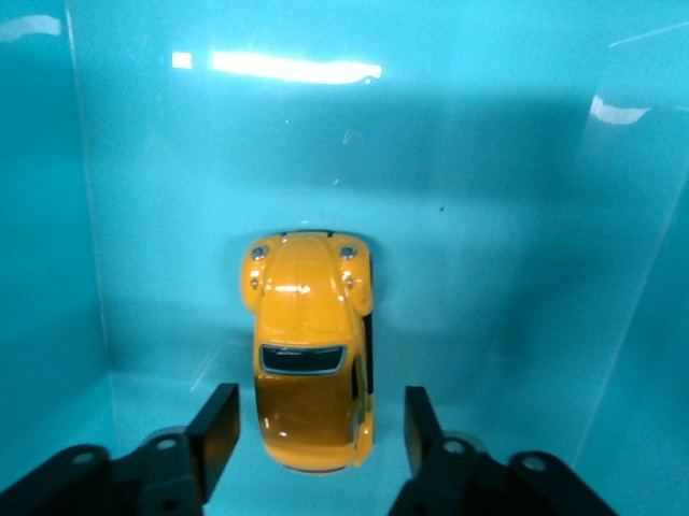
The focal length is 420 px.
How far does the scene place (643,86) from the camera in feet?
0.46

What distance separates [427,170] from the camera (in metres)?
0.15

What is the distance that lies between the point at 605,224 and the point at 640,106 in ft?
0.14

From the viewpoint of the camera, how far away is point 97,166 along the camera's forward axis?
0.522ft

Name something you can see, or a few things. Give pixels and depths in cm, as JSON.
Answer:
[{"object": "turquoise bin", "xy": [506, 215], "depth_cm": 15.7}, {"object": "yellow beetle car", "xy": [307, 356], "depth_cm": 14.2}]

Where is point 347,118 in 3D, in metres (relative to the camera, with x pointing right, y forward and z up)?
(0.000, 0.149, 0.052)

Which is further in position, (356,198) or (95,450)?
(356,198)

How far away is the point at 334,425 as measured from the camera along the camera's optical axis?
5.77 inches

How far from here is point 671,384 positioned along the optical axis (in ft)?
0.49

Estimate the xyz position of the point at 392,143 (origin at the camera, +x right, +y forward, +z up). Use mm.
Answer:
(16, 151, 43)

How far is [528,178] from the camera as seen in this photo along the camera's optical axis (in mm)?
152

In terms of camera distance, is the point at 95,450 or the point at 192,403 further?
the point at 192,403

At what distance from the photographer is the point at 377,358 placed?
18.2 cm

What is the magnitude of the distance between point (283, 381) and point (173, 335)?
0.07m

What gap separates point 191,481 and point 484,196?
0.425ft

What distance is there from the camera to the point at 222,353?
0.19 m

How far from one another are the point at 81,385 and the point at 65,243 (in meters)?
0.06

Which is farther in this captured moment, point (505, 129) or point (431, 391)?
point (431, 391)
